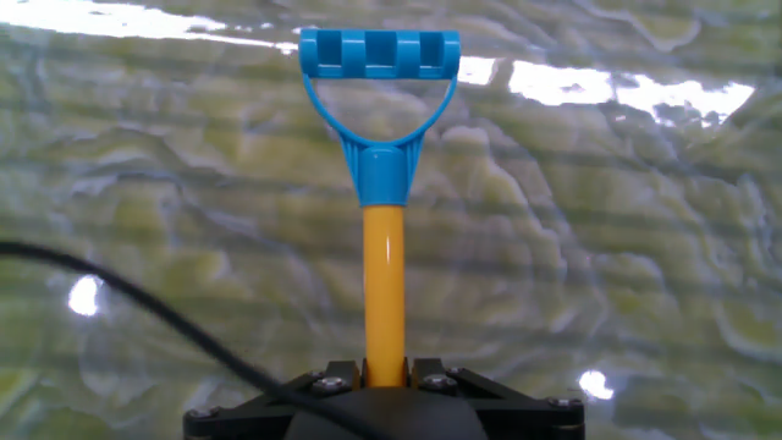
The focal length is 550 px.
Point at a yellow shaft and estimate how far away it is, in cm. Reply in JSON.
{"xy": [384, 221], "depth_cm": 16.0}
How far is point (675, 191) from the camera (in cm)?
36.9
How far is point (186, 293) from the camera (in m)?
0.344
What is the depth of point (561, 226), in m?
0.361
